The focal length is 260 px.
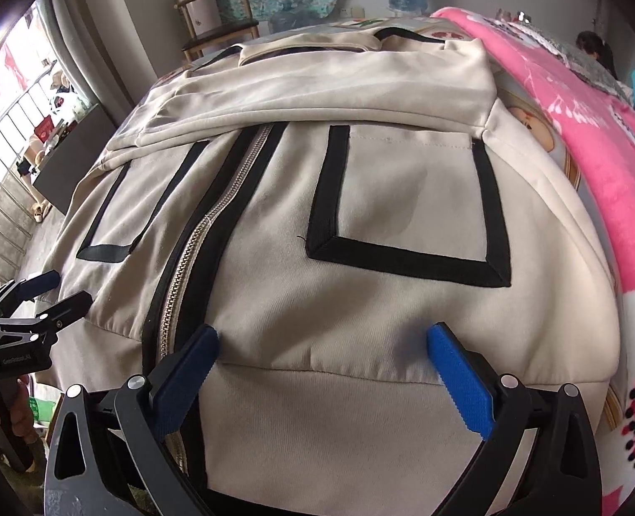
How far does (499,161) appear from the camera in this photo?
0.148m

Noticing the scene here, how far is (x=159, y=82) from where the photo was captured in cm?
38.6

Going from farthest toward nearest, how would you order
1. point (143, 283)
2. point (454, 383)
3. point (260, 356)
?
point (143, 283), point (260, 356), point (454, 383)

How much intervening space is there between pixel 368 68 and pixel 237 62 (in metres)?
0.211

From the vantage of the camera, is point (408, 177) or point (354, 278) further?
point (408, 177)

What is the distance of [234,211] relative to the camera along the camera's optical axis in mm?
150

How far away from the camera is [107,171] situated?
220 millimetres

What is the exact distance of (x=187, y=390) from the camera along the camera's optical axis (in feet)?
0.255

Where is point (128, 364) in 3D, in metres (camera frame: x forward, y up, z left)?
(0.112, -0.062, 0.111)

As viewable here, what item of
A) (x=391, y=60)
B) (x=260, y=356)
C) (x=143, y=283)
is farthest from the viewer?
(x=391, y=60)

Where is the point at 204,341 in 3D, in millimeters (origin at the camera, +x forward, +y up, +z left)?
(97, -35, 47)

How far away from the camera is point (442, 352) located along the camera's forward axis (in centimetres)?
9.1

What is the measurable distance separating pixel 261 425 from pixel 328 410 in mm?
32

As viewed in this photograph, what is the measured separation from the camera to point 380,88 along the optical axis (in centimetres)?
16.7

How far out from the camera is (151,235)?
14.4cm

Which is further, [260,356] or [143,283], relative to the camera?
[143,283]

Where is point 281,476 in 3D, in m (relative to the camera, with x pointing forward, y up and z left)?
(0.086, -0.099, 0.017)

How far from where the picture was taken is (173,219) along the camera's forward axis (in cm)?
15.0

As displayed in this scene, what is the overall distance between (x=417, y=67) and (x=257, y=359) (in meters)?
0.294

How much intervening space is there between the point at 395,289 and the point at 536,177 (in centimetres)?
13.8

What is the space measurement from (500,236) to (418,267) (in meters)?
0.059

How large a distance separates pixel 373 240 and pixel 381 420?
0.087 metres

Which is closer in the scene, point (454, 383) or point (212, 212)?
point (454, 383)
